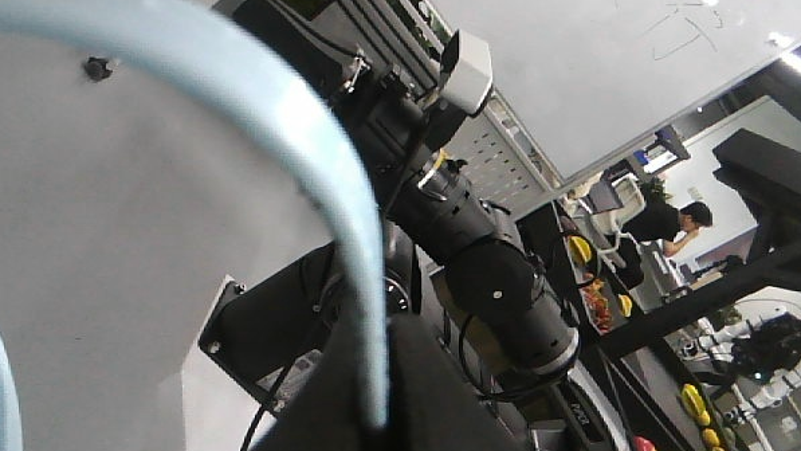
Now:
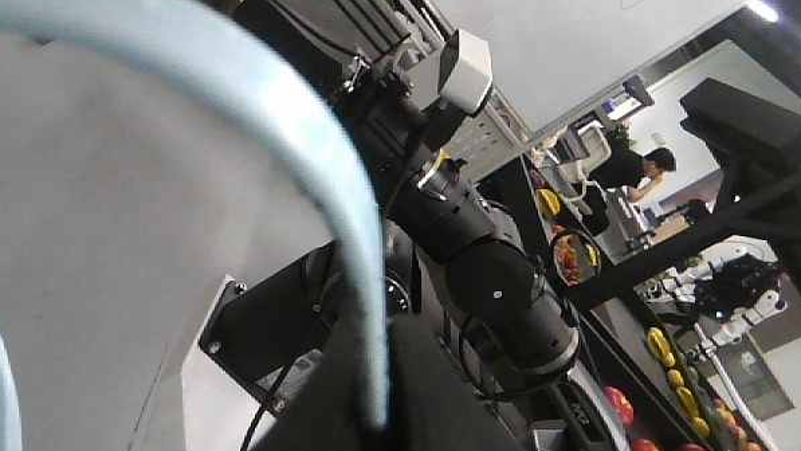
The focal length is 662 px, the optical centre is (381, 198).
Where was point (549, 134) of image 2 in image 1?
[581, 181]
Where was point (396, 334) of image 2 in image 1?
on the gripper
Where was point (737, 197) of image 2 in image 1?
[771, 249]
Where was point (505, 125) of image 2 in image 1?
[535, 169]
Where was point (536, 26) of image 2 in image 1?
[568, 74]
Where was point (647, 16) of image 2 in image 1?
[680, 67]
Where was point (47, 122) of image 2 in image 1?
[95, 154]
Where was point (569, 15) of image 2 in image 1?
[601, 64]
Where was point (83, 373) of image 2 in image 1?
[115, 396]
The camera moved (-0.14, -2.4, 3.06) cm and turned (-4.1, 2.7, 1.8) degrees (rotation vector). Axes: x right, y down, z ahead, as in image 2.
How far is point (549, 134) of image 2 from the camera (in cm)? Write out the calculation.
In image 1: (581, 181)
Lens distortion: small
Corrected for the turn = (581, 181) rotated by (4.1, -2.7, -1.8) degrees = (547, 128)
Parallax in y = 128 − 134 = -6 px, too small to triangulate
Depth by eye ≈ 216.0 cm
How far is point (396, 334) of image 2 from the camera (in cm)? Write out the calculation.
In image 1: it moves with the camera, so can't triangulate
Depth by eye ≈ 10.8 cm
